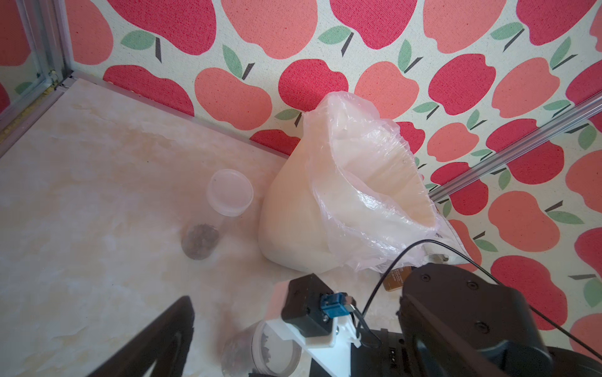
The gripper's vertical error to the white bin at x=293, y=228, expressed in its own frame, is 4.6 inches down.
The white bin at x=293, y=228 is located 9.1 inches from the end effector's fingertips.
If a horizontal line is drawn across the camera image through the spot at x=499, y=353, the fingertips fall above it.
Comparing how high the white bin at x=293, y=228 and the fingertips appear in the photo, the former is higher.
